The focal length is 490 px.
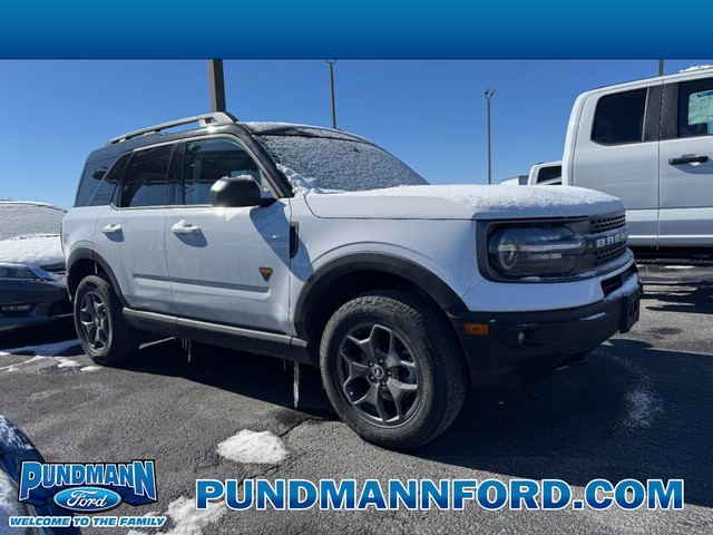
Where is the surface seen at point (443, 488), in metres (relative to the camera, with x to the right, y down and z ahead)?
(0.39, 0.98, 2.16)

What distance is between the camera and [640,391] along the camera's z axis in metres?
3.08

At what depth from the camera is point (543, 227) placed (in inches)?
89.4

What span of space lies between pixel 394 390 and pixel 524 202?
3.60 feet

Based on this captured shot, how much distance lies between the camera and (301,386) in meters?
3.48

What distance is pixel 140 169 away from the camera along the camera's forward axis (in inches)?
155

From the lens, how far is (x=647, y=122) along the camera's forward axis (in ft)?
16.4

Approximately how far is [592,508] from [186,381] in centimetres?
282

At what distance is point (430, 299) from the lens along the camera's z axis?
2438mm

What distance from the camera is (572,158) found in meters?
5.43

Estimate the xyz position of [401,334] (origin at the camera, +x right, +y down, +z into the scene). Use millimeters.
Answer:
(219, 327, 2363)

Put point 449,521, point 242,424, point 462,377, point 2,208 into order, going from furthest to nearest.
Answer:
point 2,208 → point 242,424 → point 462,377 → point 449,521

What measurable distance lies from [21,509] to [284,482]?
1221mm

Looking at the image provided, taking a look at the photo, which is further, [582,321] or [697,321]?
[697,321]

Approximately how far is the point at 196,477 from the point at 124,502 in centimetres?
32

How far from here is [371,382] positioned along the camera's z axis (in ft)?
8.28

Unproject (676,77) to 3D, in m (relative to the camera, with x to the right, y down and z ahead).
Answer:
(3.20, -1.90, 4.87)

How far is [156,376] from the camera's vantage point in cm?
385

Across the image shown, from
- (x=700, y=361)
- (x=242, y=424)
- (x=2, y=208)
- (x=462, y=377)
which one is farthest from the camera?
(x=2, y=208)

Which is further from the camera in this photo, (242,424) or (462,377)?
(242,424)

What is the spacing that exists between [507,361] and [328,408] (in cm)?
131

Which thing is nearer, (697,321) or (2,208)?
(697,321)

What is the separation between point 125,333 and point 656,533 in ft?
12.4
